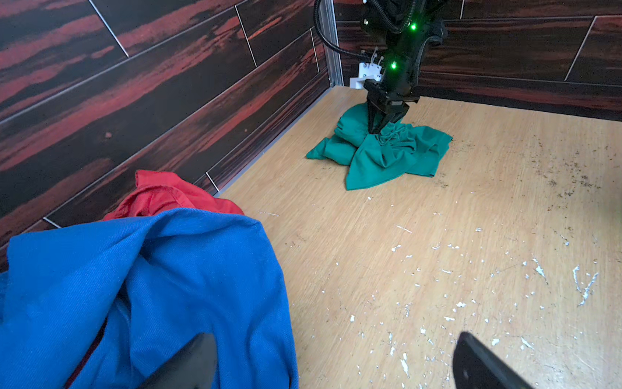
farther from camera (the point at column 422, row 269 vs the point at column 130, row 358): The point at column 422, row 269
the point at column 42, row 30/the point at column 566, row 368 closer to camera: The point at column 566, row 368
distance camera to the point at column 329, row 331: 31.9 centimeters
